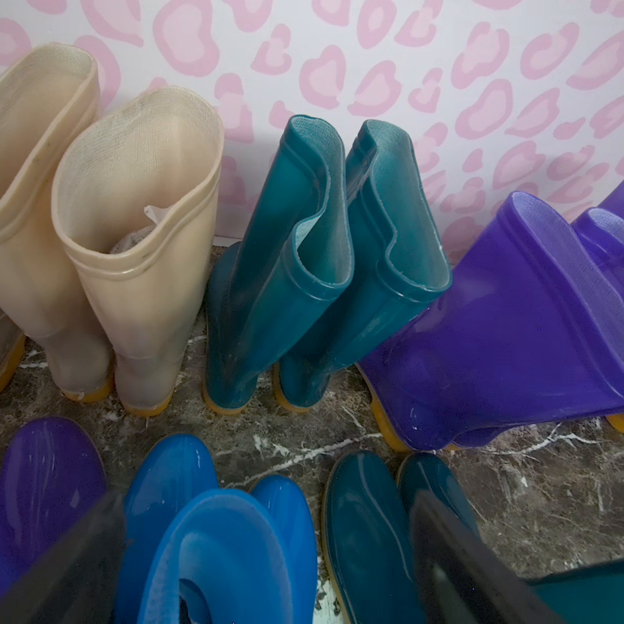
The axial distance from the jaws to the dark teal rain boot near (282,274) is 0.13 m.
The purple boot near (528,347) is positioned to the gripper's right.
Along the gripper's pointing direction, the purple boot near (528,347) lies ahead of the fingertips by 0.16 m.
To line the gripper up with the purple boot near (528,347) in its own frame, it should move 0.20 m right and 0.06 m down.
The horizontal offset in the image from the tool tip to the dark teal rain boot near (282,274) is 0.01 m right.
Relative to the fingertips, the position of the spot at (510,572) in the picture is lower.
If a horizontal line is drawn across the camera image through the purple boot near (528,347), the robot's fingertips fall below it.
